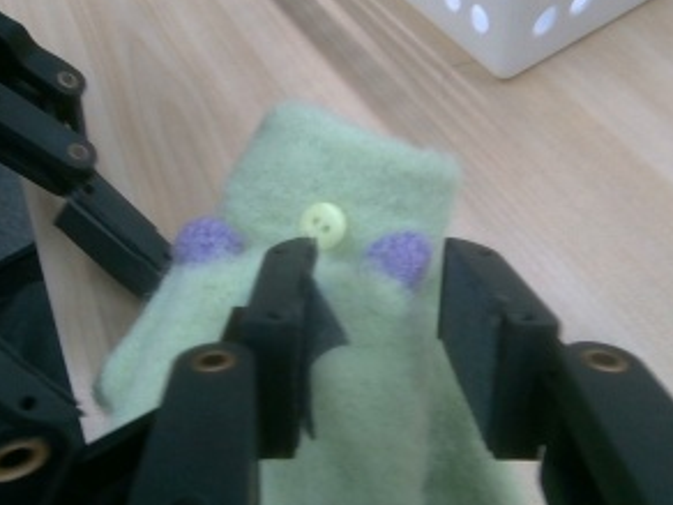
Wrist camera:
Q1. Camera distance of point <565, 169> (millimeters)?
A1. Around 160 mm.

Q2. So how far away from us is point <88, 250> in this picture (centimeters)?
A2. Roughly 14.4 cm.

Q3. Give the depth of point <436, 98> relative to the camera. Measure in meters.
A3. 0.182 m.

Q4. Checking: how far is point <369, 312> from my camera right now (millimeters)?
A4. Estimated at 90 mm.

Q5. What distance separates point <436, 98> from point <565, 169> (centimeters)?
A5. I'd say 5.2 cm.

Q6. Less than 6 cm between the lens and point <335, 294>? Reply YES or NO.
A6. NO

